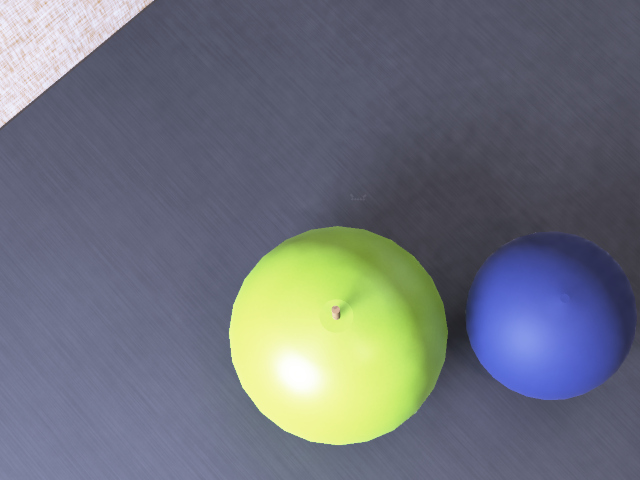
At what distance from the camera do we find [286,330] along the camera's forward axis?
1.132 ft

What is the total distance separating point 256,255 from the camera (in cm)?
41.8

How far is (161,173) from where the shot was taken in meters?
0.43

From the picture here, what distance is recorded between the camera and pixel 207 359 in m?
0.41

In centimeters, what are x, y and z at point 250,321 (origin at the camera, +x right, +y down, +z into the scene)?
(-2.2, 2.6, 35.4)

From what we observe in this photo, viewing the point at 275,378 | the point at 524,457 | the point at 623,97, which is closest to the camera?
the point at 275,378

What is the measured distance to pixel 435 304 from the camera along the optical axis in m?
0.36

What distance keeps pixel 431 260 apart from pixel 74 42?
2.775 feet

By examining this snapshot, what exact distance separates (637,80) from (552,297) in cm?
12.1

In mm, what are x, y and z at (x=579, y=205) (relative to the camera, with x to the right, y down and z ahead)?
(97, -13, 418)

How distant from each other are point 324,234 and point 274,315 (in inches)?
1.30

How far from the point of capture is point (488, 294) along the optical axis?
36.5cm

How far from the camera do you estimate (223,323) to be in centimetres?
41.2

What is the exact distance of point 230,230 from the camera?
0.42 metres

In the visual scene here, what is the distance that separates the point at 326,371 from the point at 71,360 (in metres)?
0.12

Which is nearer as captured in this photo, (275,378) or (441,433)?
(275,378)

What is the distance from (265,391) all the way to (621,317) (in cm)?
11.6

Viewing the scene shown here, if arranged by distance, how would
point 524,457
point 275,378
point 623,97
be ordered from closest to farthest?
point 275,378, point 524,457, point 623,97

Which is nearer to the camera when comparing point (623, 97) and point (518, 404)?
point (518, 404)

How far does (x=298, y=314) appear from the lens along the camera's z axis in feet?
1.13

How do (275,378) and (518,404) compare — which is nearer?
(275,378)

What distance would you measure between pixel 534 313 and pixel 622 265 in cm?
7.4

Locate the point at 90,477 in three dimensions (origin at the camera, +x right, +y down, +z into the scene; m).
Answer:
(-0.082, 0.084, 0.399)
